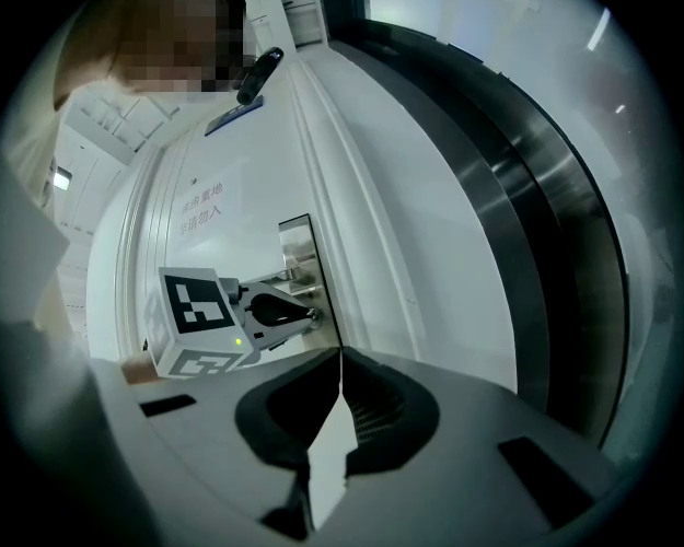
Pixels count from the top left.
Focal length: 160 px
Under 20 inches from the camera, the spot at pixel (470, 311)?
Yes
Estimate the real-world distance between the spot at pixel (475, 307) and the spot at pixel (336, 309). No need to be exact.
10 inches
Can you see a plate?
Yes
